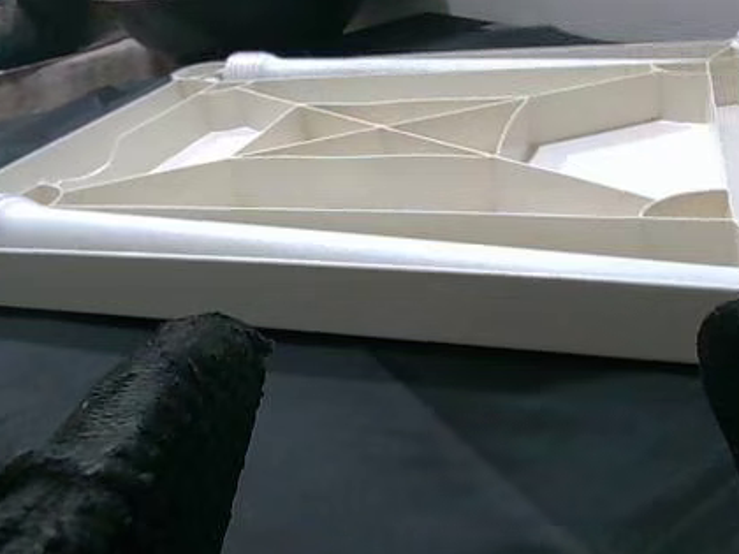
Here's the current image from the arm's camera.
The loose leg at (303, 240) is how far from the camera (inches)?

10.6 in

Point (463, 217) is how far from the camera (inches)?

10.7 in

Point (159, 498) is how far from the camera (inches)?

2.7 in

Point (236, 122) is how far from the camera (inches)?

21.0 in

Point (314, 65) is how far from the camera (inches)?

22.1 in

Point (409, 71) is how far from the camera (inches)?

20.0 in

